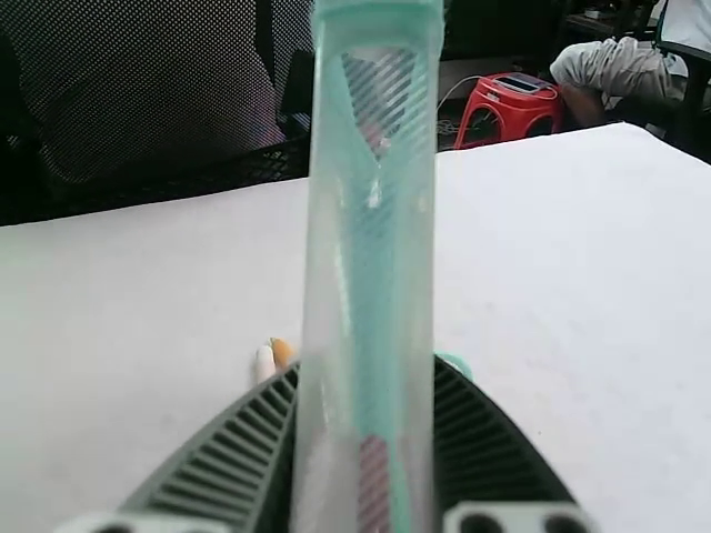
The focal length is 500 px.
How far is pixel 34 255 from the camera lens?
41.4 cm

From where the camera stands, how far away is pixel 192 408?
306 millimetres

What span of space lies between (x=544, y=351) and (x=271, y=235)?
251 millimetres

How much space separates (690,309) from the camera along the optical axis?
408 millimetres

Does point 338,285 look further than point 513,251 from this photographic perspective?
No

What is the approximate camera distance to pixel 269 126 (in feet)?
2.20

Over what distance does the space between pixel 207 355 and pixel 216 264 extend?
10.3 centimetres

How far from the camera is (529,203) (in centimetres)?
53.7

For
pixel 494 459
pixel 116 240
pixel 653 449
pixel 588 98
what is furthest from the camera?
pixel 588 98

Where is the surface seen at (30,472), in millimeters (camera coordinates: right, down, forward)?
(-174, 110, 267)

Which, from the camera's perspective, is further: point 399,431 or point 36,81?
point 36,81

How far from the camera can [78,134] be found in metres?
0.59

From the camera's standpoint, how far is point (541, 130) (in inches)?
67.37

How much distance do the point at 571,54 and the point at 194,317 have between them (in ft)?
5.15

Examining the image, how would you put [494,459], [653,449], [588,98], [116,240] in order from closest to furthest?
[494,459], [653,449], [116,240], [588,98]

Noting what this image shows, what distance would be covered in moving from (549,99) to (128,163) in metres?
1.42

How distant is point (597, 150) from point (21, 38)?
66.3 centimetres

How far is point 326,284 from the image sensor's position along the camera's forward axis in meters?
0.11

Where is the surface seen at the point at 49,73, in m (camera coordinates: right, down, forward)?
(-0.320, -0.200, 0.523)

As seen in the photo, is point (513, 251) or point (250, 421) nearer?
point (250, 421)

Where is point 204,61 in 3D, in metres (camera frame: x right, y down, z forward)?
(-0.170, -0.230, 0.566)

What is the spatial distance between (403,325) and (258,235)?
0.36 metres

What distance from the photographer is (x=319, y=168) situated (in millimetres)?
119
